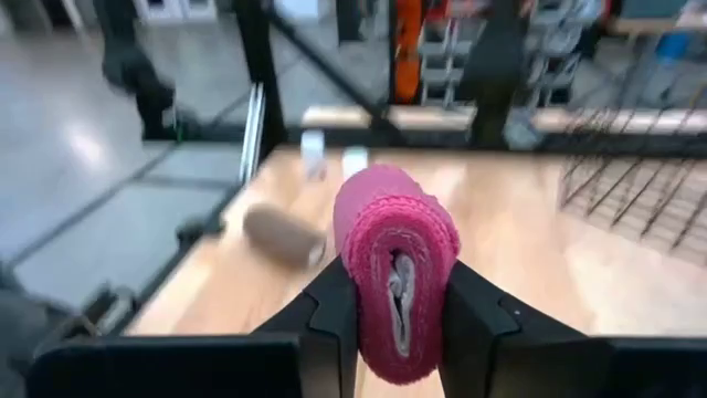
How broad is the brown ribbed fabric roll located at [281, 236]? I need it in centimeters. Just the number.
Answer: 4.9
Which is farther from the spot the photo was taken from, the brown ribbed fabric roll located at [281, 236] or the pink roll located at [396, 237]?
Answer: brown ribbed fabric roll
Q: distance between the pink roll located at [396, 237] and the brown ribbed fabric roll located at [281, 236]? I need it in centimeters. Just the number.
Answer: 31.8
